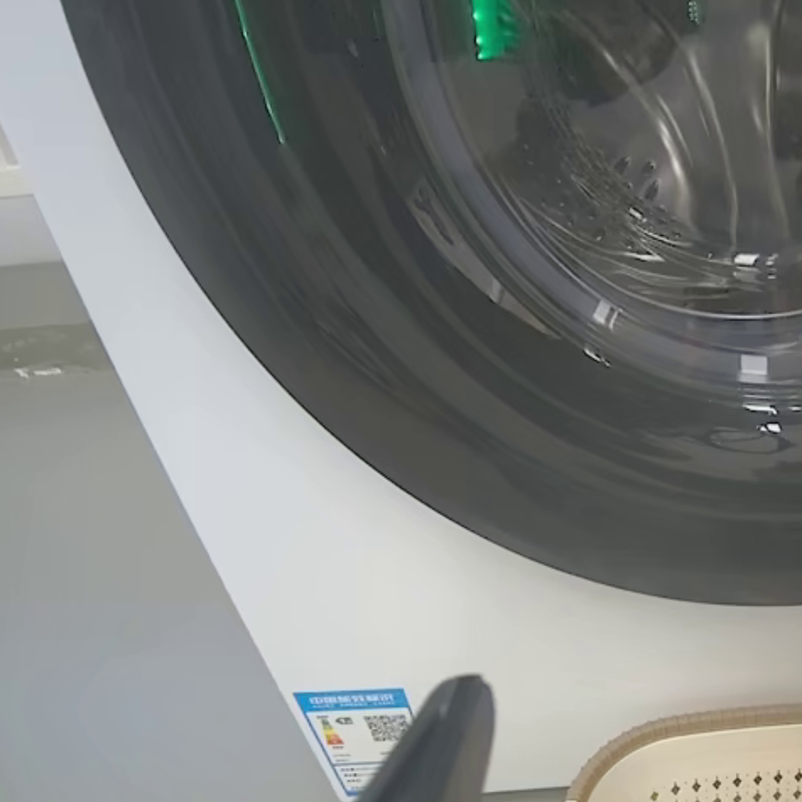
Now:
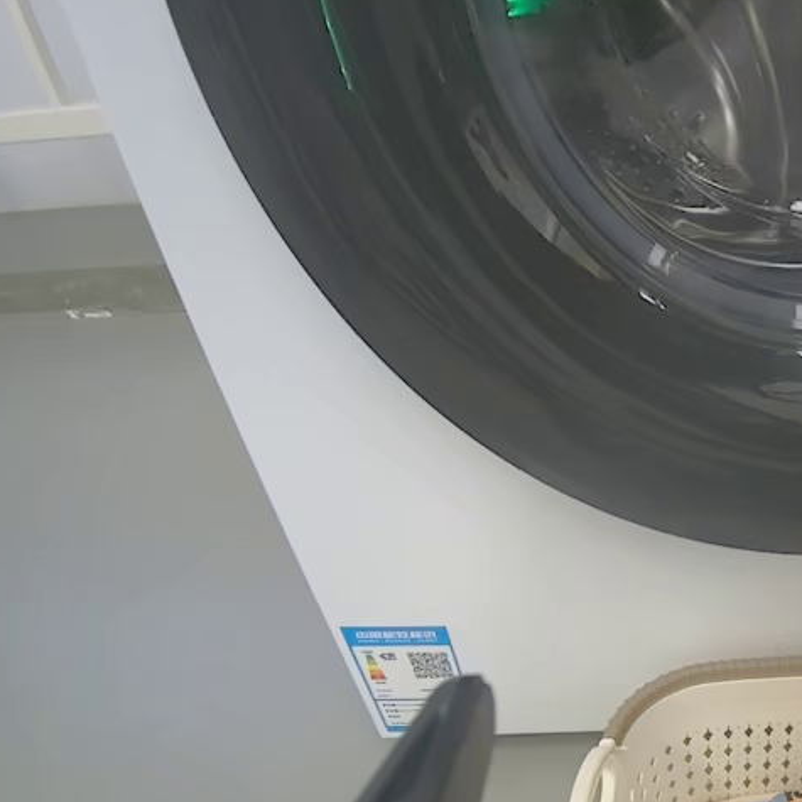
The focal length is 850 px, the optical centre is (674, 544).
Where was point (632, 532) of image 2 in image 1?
[590, 586]
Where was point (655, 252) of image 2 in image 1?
[600, 310]
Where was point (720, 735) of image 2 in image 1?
[688, 788]
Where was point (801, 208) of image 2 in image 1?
[744, 261]
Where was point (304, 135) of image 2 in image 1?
[234, 201]
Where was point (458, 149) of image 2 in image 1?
[395, 210]
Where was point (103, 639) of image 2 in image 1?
[51, 708]
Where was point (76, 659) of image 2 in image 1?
[22, 731]
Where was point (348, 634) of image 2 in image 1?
[302, 699]
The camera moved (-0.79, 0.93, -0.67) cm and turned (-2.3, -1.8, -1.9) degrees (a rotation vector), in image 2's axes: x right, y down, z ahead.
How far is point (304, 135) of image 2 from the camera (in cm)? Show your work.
Match in image 1: (234, 201)
Lens distortion: small
With the camera's turn undone = (234, 201) rotated by (2.3, 1.8, 1.9) degrees = (272, 152)
Parallax in x = 272 - 304 = -32 px
Pixels from centre = 272 - 674 = -402 px
Depth = (focal length × move right - pixels from centre × move ahead) / parallax = (850 × (-0.79) - (-402) × (-0.67)) / (-32) = (-671.5 - 269.34) / (-32) = -940.84 / (-32) = 29.4 cm
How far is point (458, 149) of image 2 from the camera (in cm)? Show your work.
Match in image 1: (395, 210)
Lens distortion: small
With the camera's turn undone = (395, 210) rotated by (2.3, 1.8, 1.9) degrees = (432, 165)
Parallax in x = 432 - 458 = -26 px
Pixels from centre = 432 - 674 = -242 px
Depth = (focal length × move right - pixels from centre × move ahead) / parallax = (850 × (-0.79) - (-242) × (-0.67)) / (-26) = (-671.5 - 162.14) / (-26) = -833.64 / (-26) = 32.1 cm
